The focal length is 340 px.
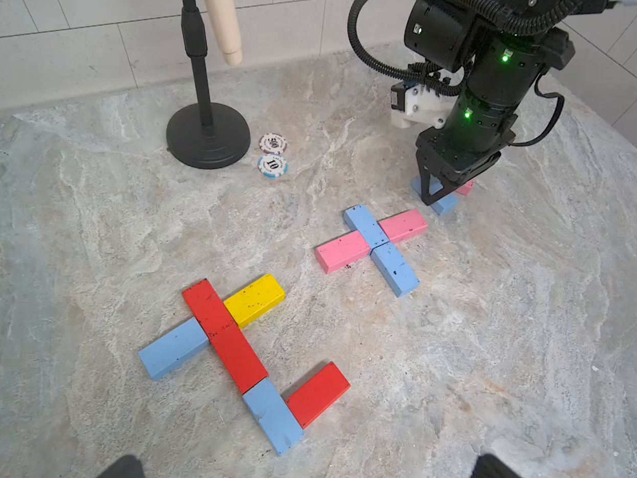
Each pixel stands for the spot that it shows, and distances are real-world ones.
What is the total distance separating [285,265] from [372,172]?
0.645ft

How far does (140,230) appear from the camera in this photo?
1.316ft

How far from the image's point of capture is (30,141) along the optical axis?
45.6 cm

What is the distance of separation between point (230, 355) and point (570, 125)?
0.69 metres

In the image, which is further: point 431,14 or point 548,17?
point 431,14

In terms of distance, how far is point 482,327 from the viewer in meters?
0.40

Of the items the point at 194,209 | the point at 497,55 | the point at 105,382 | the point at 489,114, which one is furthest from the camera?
the point at 194,209

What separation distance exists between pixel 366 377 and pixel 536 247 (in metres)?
0.31

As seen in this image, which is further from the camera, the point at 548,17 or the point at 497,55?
the point at 497,55

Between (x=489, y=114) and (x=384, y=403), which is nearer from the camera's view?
(x=384, y=403)

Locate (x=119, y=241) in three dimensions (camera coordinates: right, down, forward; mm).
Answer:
(-231, 5, 390)

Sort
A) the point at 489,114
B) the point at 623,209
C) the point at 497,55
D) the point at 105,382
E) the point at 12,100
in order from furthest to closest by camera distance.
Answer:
the point at 623,209 → the point at 12,100 → the point at 489,114 → the point at 497,55 → the point at 105,382

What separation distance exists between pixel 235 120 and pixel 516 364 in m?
0.46

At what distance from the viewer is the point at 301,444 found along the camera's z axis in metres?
0.30

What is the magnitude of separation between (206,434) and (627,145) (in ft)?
2.62

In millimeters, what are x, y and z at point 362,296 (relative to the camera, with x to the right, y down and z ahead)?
(49, 65, 395)

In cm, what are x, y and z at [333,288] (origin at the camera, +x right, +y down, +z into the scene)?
(1.5, 5.6, 39.5)

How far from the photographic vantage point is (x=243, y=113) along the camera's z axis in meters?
0.54

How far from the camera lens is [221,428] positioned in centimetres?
29.8

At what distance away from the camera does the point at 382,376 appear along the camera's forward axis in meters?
0.35

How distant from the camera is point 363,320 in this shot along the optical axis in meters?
0.38

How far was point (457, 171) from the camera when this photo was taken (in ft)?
1.30

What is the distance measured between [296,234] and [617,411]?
398mm
